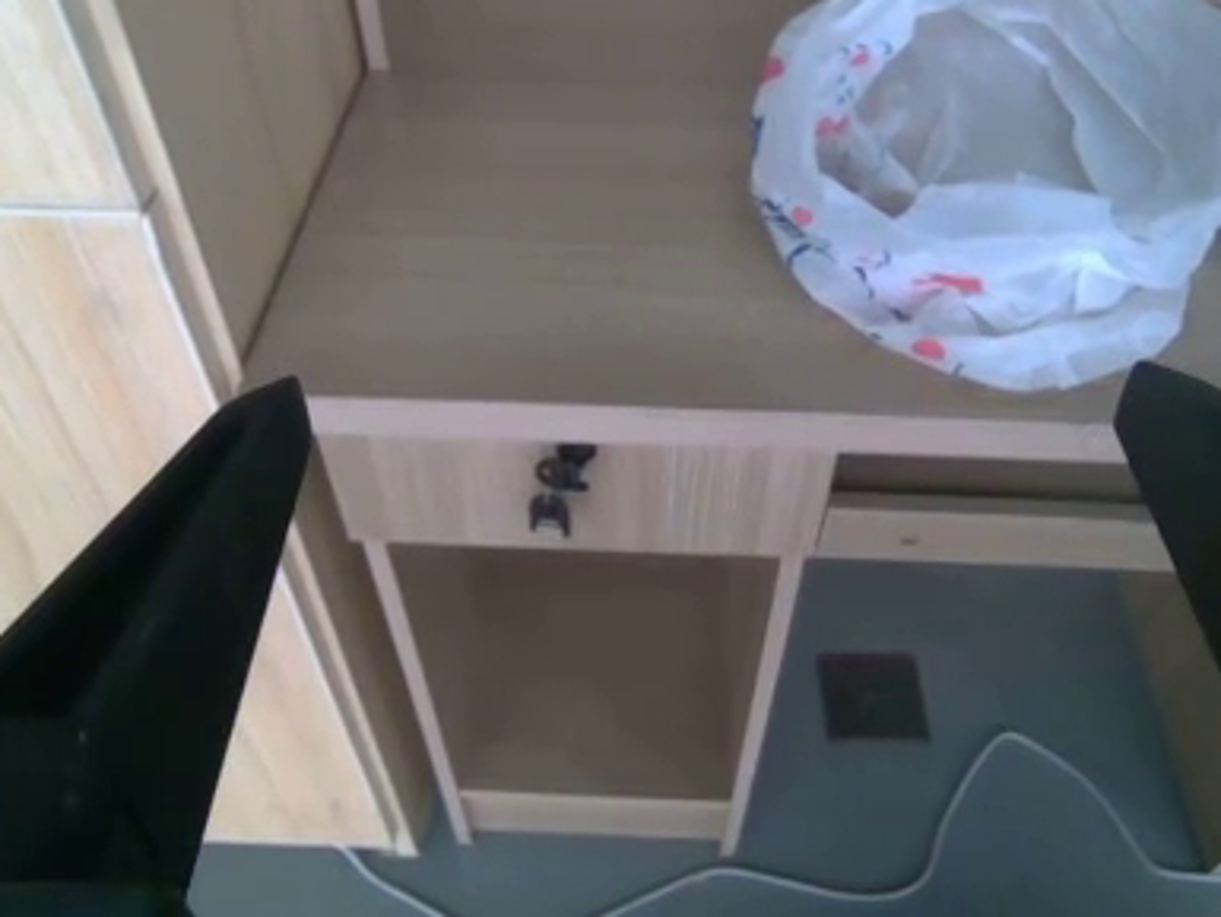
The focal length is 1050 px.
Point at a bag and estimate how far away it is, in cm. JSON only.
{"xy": [1010, 131], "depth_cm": 67.4}
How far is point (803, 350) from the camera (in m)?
0.560
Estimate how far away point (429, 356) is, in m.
0.553
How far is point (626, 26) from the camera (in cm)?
76.5
